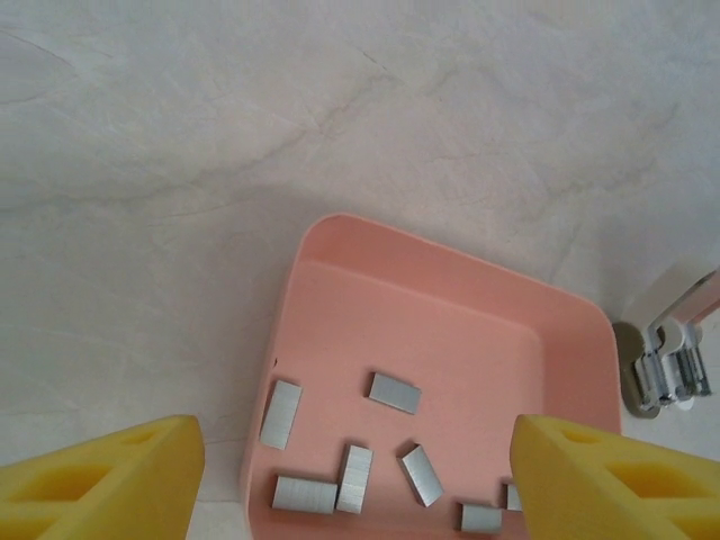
Input: need to line the fingers up with the salmon-pink rectangular plastic tray located at (450, 338), which way, left or right?
Output: Right.
Input: From the wrist camera view, how far is the small grey metal staple strips located at (395, 393) from the fingertips, in inches?
Output: 4.8 inches.
Input: With 8.4 inches more along my pointing direction, would I still be short of the salmon-pink rectangular plastic tray located at (450, 338)?
Output: Nope.
